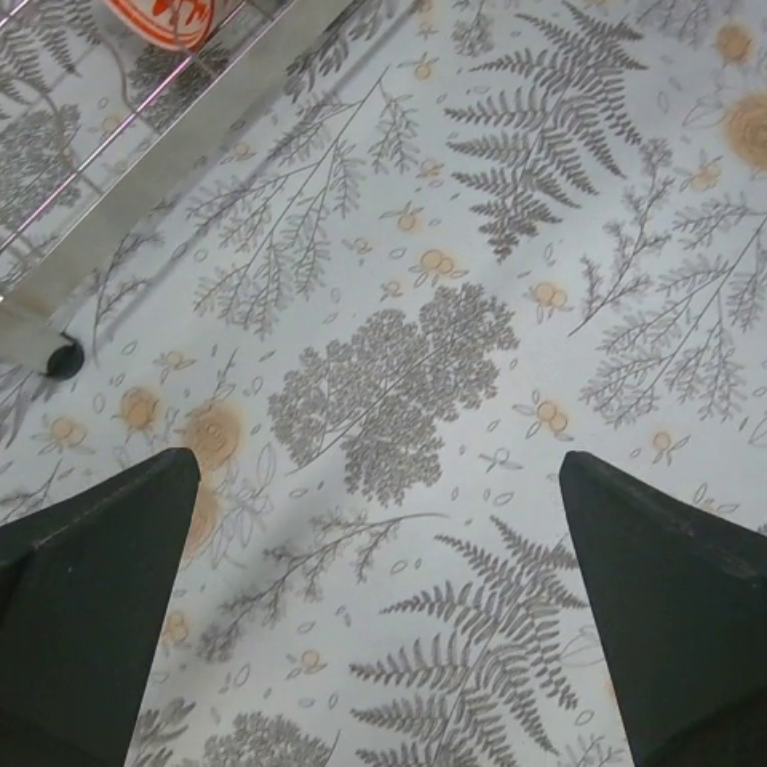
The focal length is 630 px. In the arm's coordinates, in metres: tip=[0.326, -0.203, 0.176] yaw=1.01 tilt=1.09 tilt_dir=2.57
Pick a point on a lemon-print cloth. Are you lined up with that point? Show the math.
Lemon-print cloth: pixel (518, 232)
Going straight down, the gripper lands at: (374, 493)
Error right in the picture ≈ 0.073 m
Error up in the picture ≈ 0.134 m
Picture right, in the arm's axes = (cos(yaw), sin(yaw)) = (cos(1.01), sin(1.01)) = (0.532, 0.847)
Picture up, in the arm's axes = (-sin(yaw), cos(yaw)) = (-0.847, 0.532)
Move = error right · picture right + error up · picture up = 0.073 · (0.532, 0.847) + 0.134 · (-0.847, 0.532) = (-0.075, 0.133) m
Target = tip + move = (0.326, -0.203) + (-0.075, 0.133) = (0.251, -0.070) m
Distance to move = √((-0.075)² + 0.133²) = 0.153 m
Lined up (within 0.02 m)? 0.153 ≥ 0.02, so no
